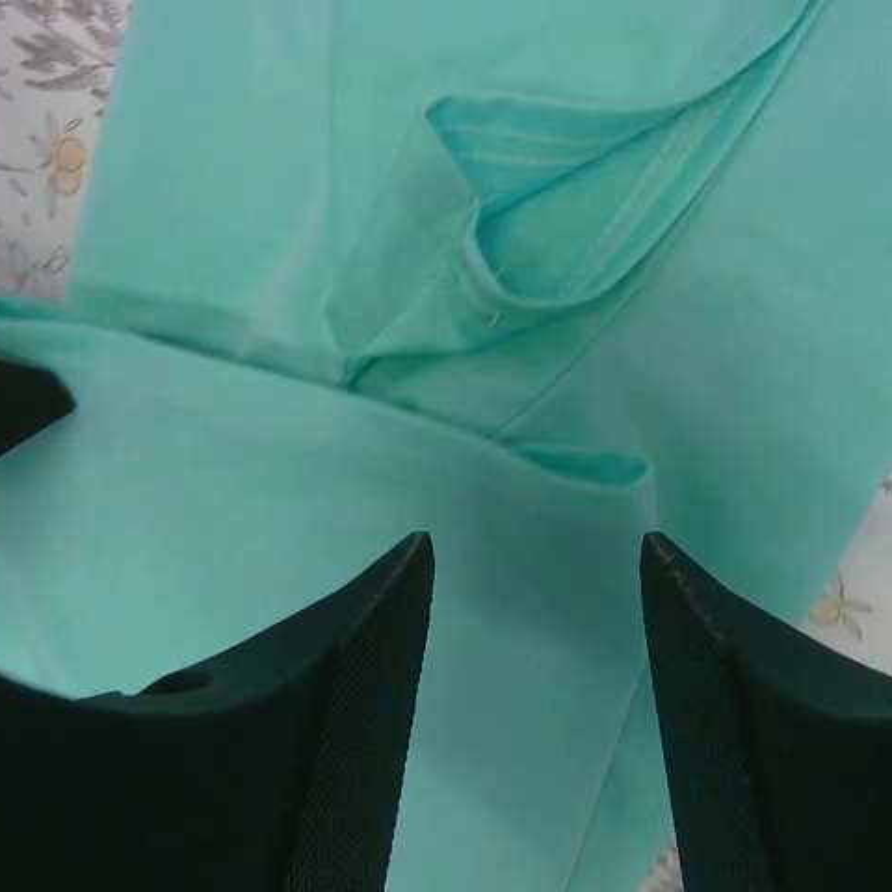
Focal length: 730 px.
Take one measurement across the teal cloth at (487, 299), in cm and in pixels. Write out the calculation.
Actual size ~ 24.7 cm
Edges: (115, 89), (861, 511)
Size in the image = sqrt((861 - 115)**2 + (511 - 89)**2) = 857 px
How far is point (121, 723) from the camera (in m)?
0.04
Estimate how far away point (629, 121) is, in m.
0.17
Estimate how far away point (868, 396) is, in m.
0.18
